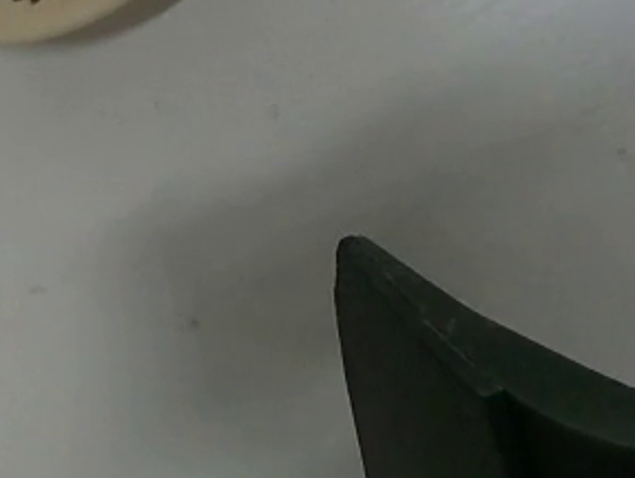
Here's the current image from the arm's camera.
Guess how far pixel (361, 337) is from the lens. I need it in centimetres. The camera is 13.3 cm from pixel (361, 337).
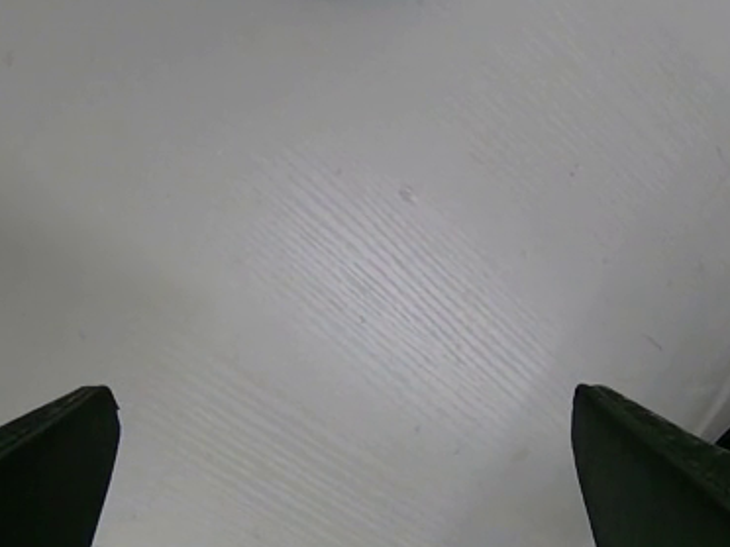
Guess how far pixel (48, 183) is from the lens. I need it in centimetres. The camera is 27.2 cm from pixel (48, 183).
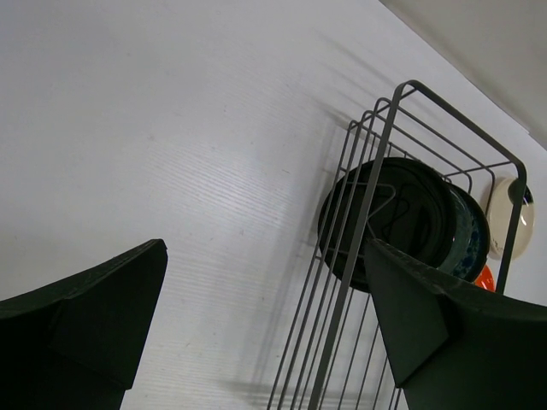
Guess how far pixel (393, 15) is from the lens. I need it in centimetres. The camera is 46.3 cm from pixel (393, 15).
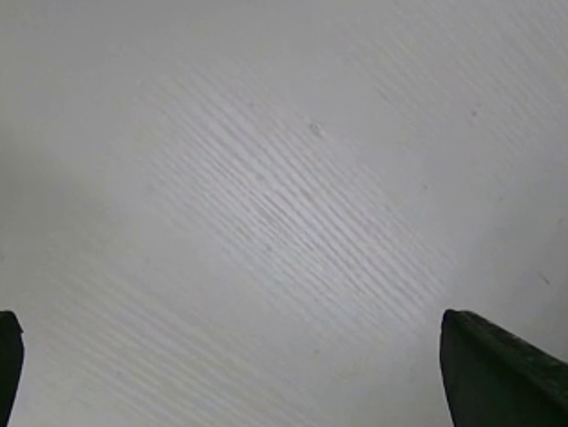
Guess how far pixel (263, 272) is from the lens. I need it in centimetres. The camera is 30.5 cm from pixel (263, 272).
